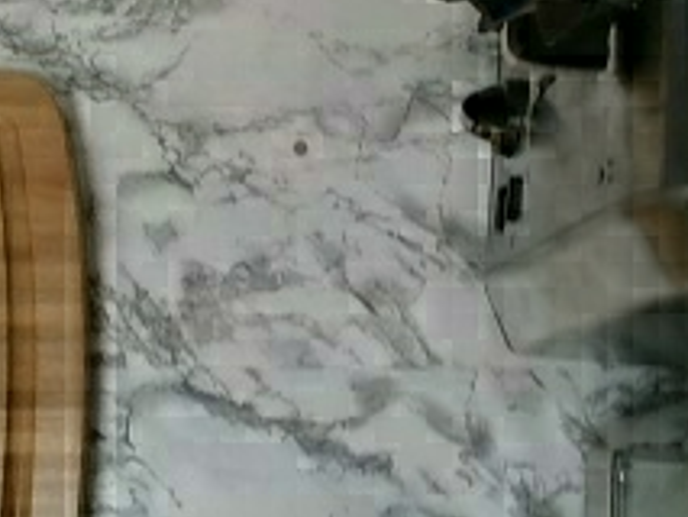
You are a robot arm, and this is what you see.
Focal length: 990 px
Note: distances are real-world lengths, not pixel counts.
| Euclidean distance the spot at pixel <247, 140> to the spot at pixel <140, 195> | 47 mm |
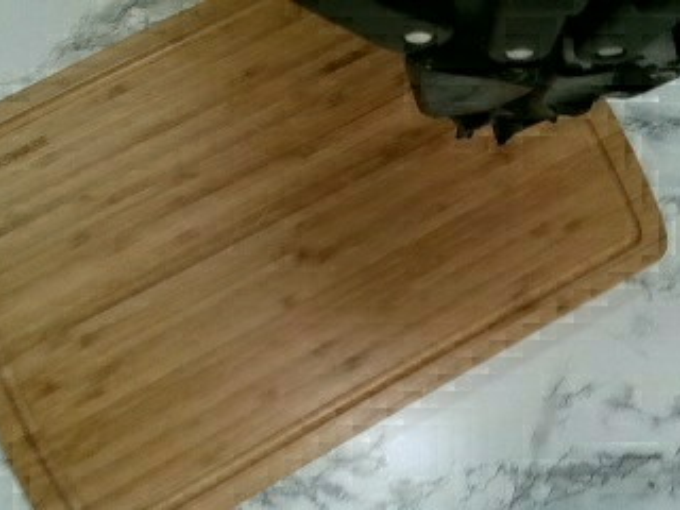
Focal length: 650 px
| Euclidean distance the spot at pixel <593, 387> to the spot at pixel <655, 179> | 144 mm |
